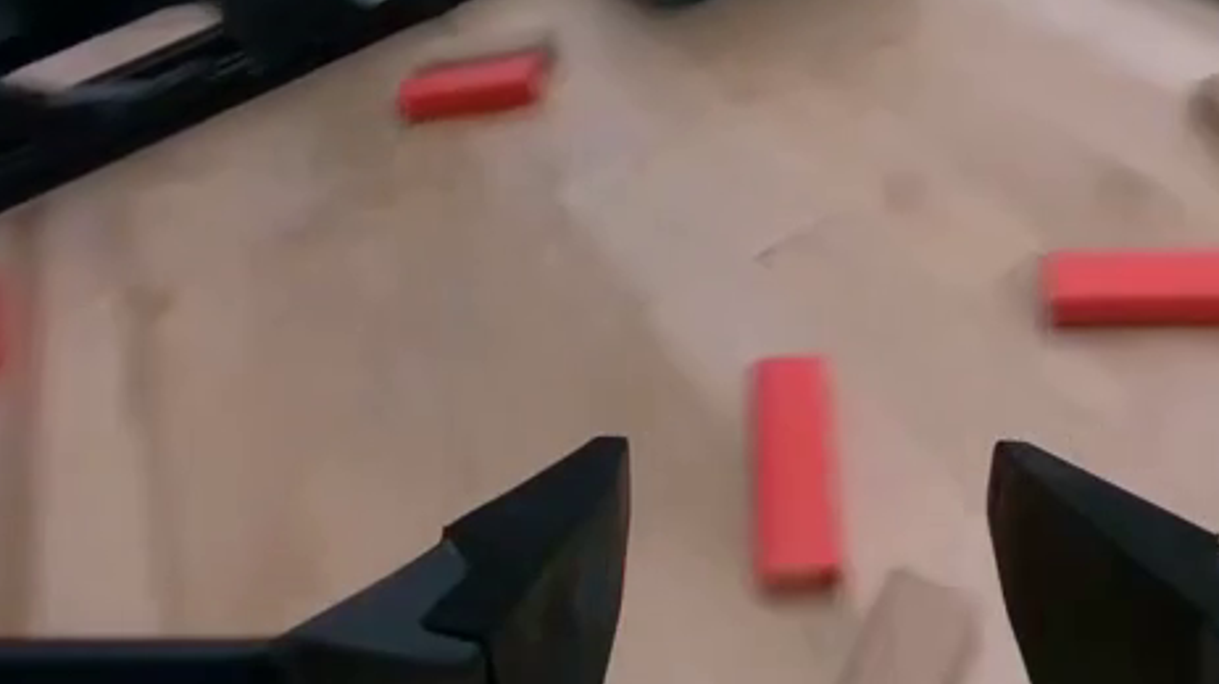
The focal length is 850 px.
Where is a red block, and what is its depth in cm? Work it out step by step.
Pixel: (1112, 288)
Edges: (1172, 251), (1173, 324)
Apparent size = sqrt((1173 - 1172)^2 + (324 - 251)^2) = 73 px
Actual size: about 2.4 cm
Depth = focal length * actual size / apparent size = 850 * 2.4 / 73 = 27.9 cm
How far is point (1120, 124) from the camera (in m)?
0.346
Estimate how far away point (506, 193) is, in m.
0.394
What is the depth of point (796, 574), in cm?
23.9
